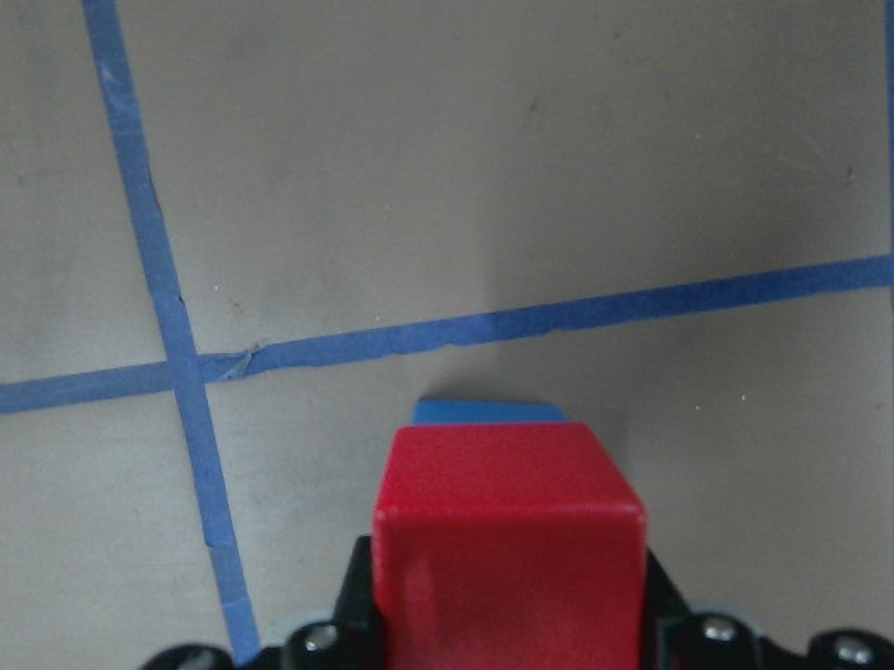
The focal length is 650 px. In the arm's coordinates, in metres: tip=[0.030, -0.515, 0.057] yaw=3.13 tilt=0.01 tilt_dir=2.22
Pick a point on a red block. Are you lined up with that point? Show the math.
Red block: at (510, 526)
Spot straight below the gripper: (497, 568)
Error right in the picture ≈ 0.000 m
Error up in the picture ≈ 0.029 m
Picture right, in the arm's axes = (cos(yaw), sin(yaw)) = (cos(3.13), sin(3.13)) = (-1.000, 0.012)
Picture up, in the arm's axes = (-sin(yaw), cos(yaw)) = (-0.012, -1.000)
Move = error right · picture right + error up · picture up = 0.000 · (-1.000, 0.012) + 0.029 · (-0.012, -1.000) = (0.000, -0.029) m
Goal = tip + move = (0.030, -0.515) + (0.000, -0.029) = (0.030, -0.544) m
Distance to move = √(0.000² + (-0.029)²) = 0.029 m
Lined up (within 0.02 m)? 0.029 ≥ 0.02, so no
